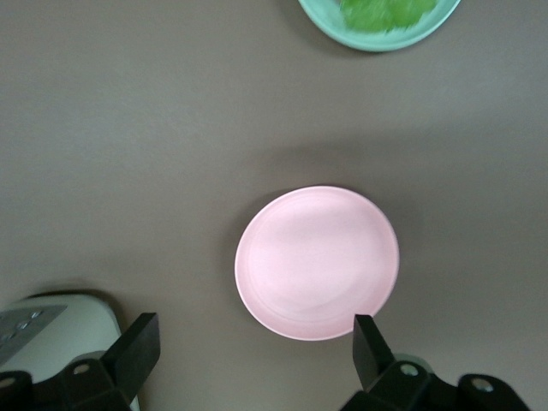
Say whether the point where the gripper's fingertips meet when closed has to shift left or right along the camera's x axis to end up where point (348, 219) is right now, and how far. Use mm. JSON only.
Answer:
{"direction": "right", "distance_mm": 98}

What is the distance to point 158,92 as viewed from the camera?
1.215 ft

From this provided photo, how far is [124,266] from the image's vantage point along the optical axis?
41.2 centimetres

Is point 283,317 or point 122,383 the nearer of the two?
point 122,383

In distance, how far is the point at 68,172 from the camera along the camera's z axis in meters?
0.383

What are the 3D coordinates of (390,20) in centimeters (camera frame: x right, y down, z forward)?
(12.4, -20.6, 35.9)

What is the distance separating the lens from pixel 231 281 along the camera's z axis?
0.426 meters

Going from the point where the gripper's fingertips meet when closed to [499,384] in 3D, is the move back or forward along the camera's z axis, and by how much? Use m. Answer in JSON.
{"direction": "back", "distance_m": 0.070}

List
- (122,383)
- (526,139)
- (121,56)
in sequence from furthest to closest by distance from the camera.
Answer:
(526,139) > (121,56) > (122,383)

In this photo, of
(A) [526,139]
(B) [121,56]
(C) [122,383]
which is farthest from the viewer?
(A) [526,139]

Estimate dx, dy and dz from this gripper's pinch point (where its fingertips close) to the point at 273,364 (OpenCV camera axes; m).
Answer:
(0.006, 0.152, 0.292)

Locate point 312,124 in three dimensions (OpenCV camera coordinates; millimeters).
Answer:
(42, -99, 389)

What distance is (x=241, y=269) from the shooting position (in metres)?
0.404

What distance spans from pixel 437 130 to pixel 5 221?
0.529 m

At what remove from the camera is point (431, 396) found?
0.321 feet

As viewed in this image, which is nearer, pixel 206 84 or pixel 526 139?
pixel 206 84

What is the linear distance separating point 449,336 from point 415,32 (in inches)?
15.62

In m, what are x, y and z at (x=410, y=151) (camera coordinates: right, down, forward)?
(0.163, -0.071, 0.402)

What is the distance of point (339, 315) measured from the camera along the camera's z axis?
0.432 m

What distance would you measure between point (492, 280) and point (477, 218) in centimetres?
9.3

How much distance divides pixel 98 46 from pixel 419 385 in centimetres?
41.9

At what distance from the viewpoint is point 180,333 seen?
1.435ft

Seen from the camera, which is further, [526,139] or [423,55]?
[526,139]

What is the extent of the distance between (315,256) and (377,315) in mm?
126

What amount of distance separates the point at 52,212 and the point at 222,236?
203 millimetres

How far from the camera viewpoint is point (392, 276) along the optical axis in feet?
1.350

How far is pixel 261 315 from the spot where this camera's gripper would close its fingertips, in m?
0.257
